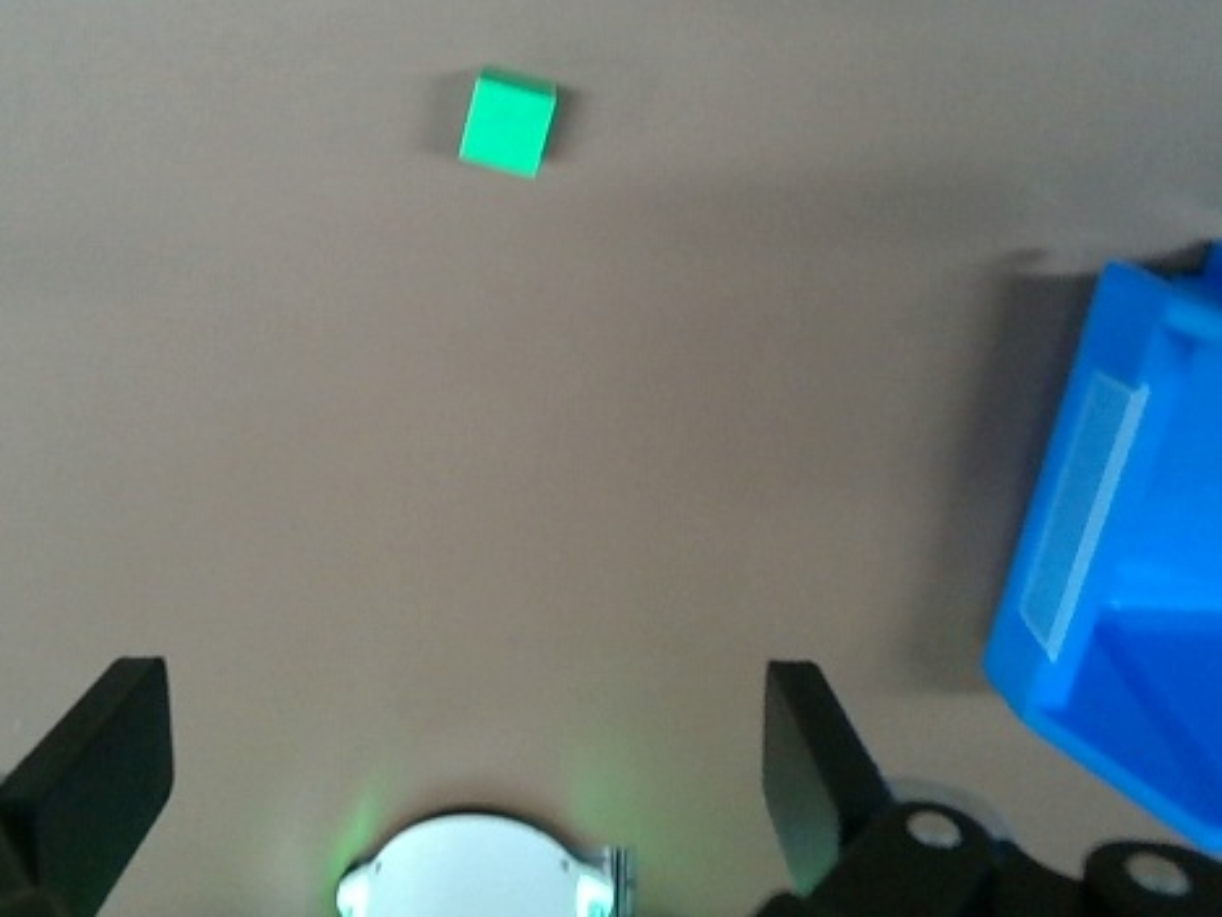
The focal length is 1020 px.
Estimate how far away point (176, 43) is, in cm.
45.2
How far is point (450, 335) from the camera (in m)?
0.509
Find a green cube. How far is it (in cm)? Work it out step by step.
Location: (510, 111)
Edge pixels: (497, 167), (520, 76)
Apparent size = sqrt((520 - 497)^2 + (167 - 76)^2) = 94 px
Real size: about 4.1 cm
Depth = focal length * real size / apparent size = 1020 * 4.1 / 94 = 44.5 cm
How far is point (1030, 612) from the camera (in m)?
0.522
